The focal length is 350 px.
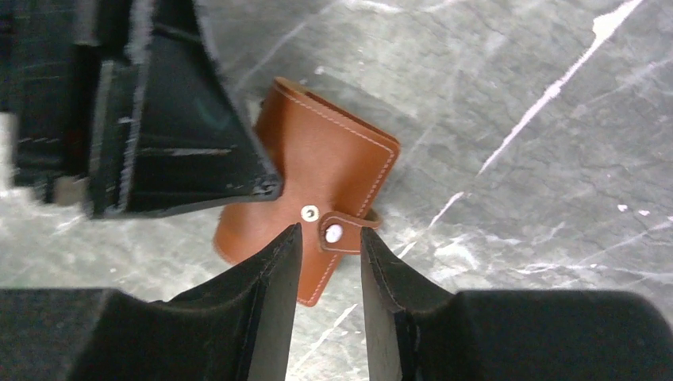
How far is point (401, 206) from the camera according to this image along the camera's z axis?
19.7 centimetres

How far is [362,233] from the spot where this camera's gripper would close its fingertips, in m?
0.021

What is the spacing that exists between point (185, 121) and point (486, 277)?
0.588 ft

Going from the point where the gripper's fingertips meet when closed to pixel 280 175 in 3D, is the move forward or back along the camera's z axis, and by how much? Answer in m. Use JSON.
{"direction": "forward", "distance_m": 0.023}

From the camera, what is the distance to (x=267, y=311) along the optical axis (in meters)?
0.082

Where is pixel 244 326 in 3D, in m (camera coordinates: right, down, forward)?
(-0.018, 0.026, 0.064)

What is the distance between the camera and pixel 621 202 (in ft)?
0.579

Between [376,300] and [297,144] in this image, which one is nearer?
[376,300]

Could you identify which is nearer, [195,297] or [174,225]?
[195,297]

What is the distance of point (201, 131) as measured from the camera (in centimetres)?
13.4

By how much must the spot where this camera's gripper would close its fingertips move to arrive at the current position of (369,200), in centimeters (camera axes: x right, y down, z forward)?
(1.9, -1.3, 2.2)

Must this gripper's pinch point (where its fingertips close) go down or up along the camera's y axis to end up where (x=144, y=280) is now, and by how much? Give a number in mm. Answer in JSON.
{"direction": "down", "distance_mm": 48}

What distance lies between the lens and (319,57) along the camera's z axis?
179 millimetres

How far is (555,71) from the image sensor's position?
0.163 m

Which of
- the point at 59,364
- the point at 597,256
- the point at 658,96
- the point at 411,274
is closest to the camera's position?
the point at 59,364

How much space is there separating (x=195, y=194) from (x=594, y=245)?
0.671 ft

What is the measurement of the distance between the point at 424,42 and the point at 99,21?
13.3 centimetres

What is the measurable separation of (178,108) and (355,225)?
0.317 ft

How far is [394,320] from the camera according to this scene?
4.7 cm

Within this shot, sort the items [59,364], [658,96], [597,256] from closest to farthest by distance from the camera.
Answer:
[59,364] < [658,96] < [597,256]

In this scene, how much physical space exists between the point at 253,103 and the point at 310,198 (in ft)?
0.212

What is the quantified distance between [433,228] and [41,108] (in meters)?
0.176

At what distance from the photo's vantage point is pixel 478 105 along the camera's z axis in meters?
0.174

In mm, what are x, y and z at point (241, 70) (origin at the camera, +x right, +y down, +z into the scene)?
(-55, -65, 188)

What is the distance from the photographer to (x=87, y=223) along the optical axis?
240 millimetres

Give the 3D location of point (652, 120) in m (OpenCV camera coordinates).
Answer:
(0.148, -0.033, 0.163)

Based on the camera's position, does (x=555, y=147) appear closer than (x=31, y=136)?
No
